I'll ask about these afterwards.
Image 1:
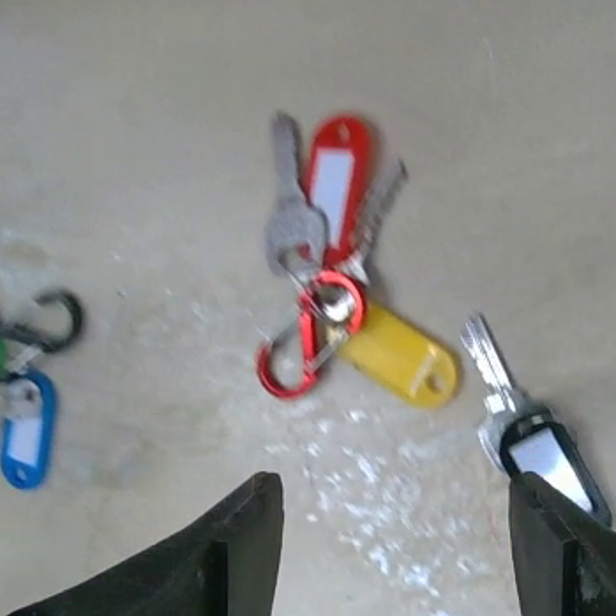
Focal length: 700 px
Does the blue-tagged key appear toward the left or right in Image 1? left
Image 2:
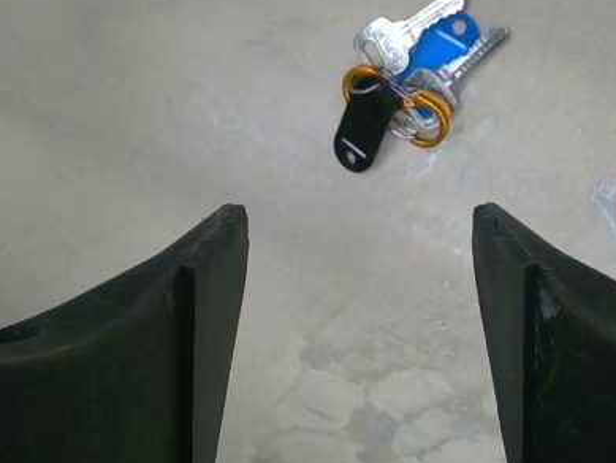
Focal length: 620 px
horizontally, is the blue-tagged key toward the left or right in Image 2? right
